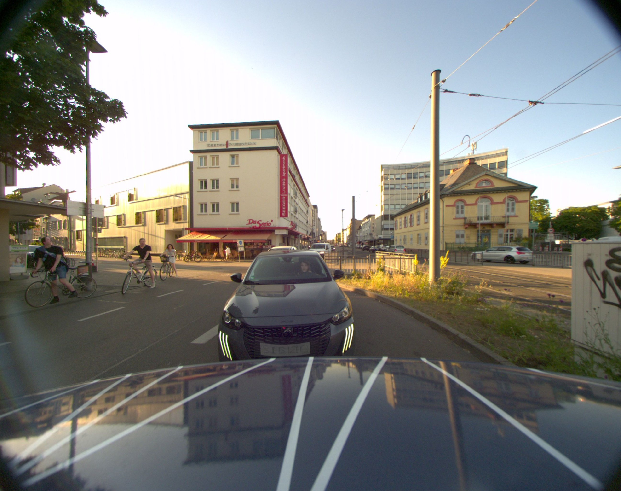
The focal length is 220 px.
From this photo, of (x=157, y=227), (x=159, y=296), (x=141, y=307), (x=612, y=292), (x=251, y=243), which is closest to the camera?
(x=612, y=292)

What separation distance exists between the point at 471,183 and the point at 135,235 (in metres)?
49.4

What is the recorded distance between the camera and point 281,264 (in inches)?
153

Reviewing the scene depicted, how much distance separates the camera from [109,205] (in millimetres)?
36322

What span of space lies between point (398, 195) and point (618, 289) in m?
73.7

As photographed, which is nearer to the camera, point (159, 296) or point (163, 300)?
point (163, 300)

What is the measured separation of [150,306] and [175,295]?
1.22m

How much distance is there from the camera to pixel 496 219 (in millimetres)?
29637

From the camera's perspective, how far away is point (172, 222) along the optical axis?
28.2 m

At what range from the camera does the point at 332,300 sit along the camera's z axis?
301 centimetres

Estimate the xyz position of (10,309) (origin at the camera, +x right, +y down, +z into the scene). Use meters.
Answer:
(-8.25, 1.69, 5.97)

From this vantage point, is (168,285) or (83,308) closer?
(83,308)

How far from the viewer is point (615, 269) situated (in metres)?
1.98

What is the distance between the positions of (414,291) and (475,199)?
3247cm

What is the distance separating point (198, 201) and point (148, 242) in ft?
38.6

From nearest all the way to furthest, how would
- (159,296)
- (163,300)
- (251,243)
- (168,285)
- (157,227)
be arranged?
(163,300) < (159,296) < (168,285) < (251,243) < (157,227)

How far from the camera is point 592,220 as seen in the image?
69.6 metres

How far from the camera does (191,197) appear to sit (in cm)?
2653

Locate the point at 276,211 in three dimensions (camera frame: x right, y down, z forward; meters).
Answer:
(-4.15, -4.29, 25.52)

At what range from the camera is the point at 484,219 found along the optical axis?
99.4 feet

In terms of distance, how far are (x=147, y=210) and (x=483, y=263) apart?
40.1m

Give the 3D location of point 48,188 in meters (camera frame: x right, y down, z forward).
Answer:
(-76.92, -17.32, 63.62)

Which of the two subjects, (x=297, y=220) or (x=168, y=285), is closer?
(x=168, y=285)
